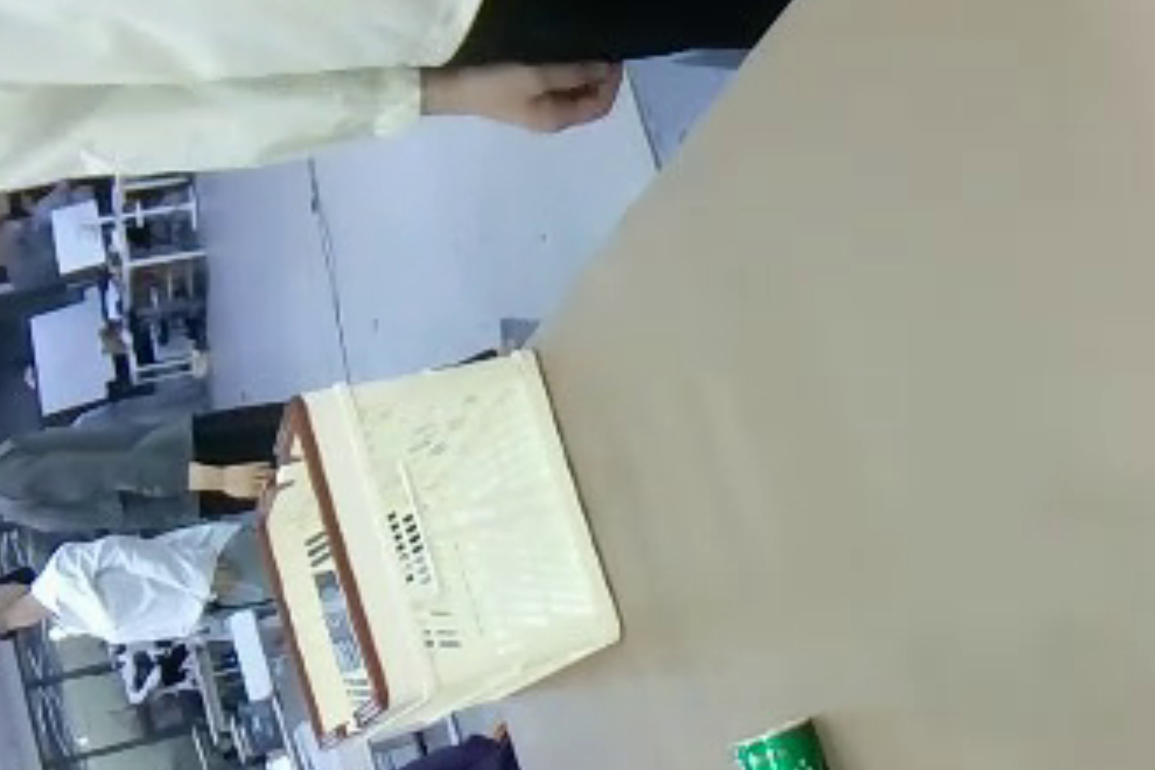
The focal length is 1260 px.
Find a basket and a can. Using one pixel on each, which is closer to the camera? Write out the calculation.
Basket: at (439, 470), depth ≈ 97.3 cm
Can: at (782, 764), depth ≈ 75.0 cm
Comparison: 75.0 < 97.3
Closer to the camera: can
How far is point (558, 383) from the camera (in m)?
1.01
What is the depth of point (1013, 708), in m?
0.61
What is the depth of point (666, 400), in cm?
85.0
